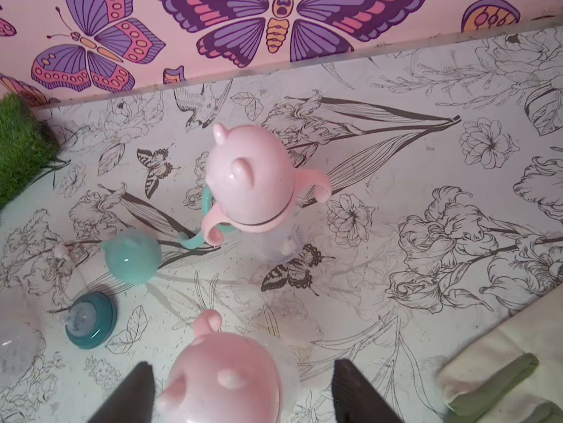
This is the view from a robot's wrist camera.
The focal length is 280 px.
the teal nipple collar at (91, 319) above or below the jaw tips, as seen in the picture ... Above.
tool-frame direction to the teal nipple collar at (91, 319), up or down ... Down.
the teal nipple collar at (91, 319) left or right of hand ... Left.
